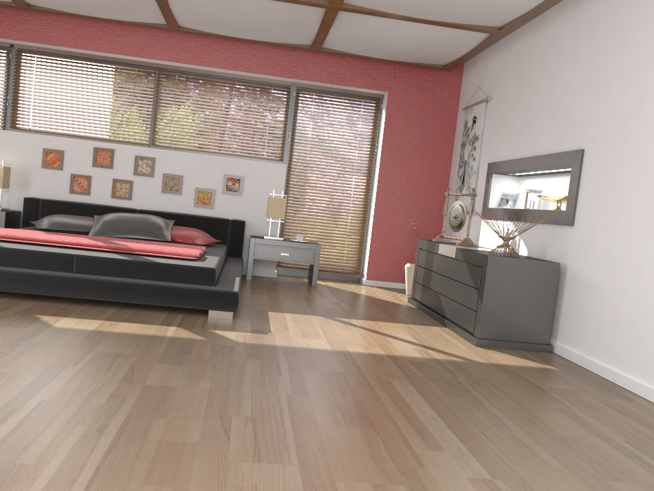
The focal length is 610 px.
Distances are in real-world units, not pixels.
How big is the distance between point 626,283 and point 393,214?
340 centimetres

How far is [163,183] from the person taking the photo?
6231mm

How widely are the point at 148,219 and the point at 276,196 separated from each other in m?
1.41

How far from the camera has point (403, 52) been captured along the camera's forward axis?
5738 mm

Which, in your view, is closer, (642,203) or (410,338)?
(642,203)

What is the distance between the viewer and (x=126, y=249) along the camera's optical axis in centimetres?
435

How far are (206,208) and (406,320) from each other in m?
2.64

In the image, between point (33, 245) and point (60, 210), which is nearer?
point (33, 245)

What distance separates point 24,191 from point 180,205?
1.54 metres

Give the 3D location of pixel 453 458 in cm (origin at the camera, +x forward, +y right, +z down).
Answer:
(208, 43, 72)

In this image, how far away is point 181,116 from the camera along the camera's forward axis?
6.50 metres

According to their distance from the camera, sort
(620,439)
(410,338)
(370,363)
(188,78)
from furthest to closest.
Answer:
(188,78)
(410,338)
(370,363)
(620,439)

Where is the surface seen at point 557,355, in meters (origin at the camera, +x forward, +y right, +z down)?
(4.03, 1.52, 0.73)

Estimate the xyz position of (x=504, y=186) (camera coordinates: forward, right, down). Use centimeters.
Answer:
(555, 161, -54)

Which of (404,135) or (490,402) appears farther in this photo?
(404,135)

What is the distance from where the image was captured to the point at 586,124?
406 cm

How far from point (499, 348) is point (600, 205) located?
1.11 metres

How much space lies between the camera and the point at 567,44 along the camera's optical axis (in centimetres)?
442

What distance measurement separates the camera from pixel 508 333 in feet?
13.4

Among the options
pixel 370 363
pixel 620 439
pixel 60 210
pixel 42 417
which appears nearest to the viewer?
pixel 42 417

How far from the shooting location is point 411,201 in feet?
21.9

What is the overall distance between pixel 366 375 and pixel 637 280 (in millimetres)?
1612

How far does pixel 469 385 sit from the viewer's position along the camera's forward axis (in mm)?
3037
